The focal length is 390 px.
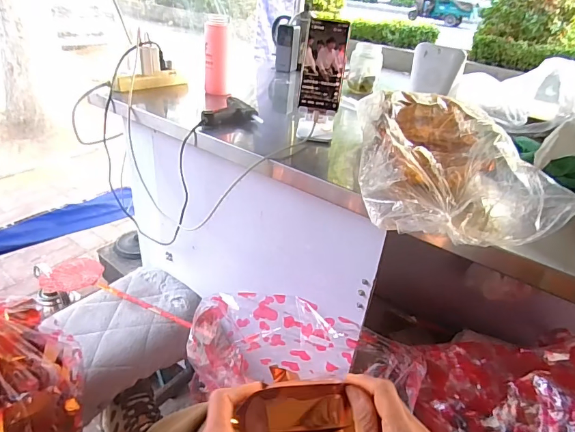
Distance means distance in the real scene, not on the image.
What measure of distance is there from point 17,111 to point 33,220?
1397mm

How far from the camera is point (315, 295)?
2.202ft

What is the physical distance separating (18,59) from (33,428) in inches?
91.72

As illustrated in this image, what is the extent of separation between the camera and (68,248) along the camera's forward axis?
158.6 centimetres

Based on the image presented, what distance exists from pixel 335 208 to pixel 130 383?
1.806ft

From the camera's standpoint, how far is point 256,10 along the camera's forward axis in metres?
1.687

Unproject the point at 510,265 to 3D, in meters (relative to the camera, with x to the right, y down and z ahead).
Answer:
(0.455, 0.101, 0.790)

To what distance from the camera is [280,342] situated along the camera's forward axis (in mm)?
674

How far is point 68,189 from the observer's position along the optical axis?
1.952 meters

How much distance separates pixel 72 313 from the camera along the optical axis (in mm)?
806

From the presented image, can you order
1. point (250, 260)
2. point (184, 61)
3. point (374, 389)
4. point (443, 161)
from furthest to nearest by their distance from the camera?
1. point (184, 61)
2. point (250, 260)
3. point (443, 161)
4. point (374, 389)

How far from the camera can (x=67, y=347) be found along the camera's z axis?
582 mm

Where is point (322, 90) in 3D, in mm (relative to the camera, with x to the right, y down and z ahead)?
(60, -214, 662)

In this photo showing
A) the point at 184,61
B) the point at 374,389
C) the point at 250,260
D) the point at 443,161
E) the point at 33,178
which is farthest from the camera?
the point at 33,178

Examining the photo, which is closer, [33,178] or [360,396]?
[360,396]

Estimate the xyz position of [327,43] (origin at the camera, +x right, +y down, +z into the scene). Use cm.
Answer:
(6.7, -29.1, 65.2)

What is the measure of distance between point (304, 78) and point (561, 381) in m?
0.777

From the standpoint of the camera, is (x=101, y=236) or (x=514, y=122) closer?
(x=514, y=122)

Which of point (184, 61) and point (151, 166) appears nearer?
point (151, 166)

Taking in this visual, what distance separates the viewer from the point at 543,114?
0.824 m

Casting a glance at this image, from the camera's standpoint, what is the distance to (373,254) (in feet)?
1.890

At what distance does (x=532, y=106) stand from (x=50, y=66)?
7.924 ft

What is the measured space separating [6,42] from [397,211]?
8.200 feet
